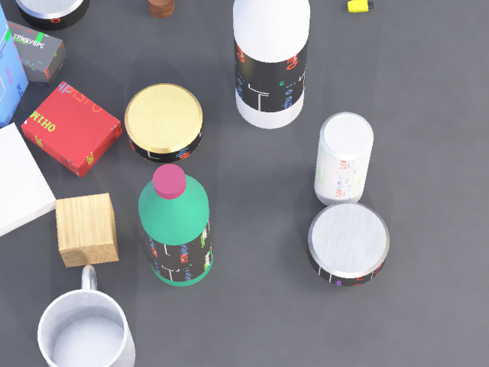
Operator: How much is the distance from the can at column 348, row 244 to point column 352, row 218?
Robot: Roughly 0.03 metres in a straight line.
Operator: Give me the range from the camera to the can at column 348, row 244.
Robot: I'd estimate 1.27 metres.
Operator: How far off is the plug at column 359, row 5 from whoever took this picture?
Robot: Its depth is about 1.42 metres.
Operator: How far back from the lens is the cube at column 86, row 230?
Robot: Close to 1.26 metres.
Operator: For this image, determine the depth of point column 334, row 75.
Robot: It's 1.39 metres away.
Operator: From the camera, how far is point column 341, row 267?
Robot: Depth: 1.26 metres.
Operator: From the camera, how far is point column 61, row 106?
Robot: Roughly 1.35 metres from the viewpoint.
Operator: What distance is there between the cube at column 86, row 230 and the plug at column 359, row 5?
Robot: Roughly 0.42 metres.
